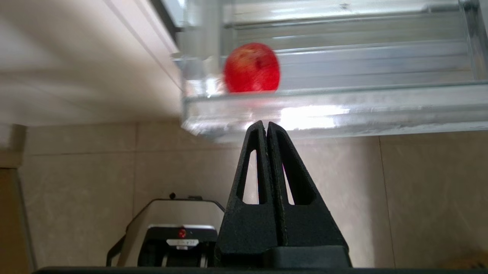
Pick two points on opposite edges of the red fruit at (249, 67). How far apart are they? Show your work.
Real size ≈ 7.2 cm
Opposite edges: (224, 69), (280, 66)
Size in the image = √((280 − 224)² + (69 − 66)²) = 56 px
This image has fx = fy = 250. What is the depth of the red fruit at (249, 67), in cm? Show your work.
Depth = focal length × real size / size in the image = 250 × 7.2 / 56 = 32.1 cm
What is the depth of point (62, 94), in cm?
84.8
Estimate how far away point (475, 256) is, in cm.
104.6
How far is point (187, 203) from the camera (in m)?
0.970
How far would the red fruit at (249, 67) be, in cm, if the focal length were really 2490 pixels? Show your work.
Depth = focal length × real size / size in the image = 2490 × 7.2 / 56 = 320.1 cm
